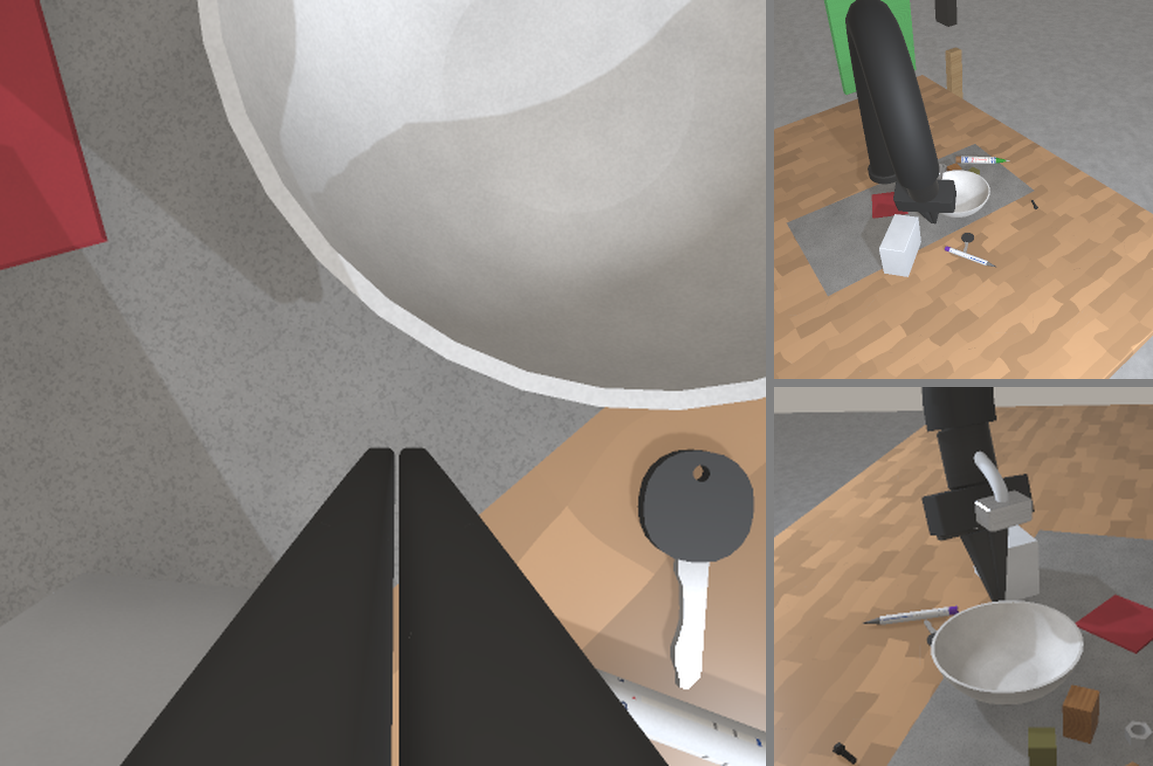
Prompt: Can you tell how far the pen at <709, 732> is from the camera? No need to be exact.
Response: 12 centimeters

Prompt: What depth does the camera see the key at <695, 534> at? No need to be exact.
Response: 13 centimeters

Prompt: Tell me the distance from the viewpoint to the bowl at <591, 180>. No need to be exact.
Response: 13 centimeters

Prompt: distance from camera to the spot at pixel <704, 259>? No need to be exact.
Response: 12 centimeters

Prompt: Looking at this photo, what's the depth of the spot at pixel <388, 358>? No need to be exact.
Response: 13 centimeters

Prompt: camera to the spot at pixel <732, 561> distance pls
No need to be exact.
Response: 13 centimeters

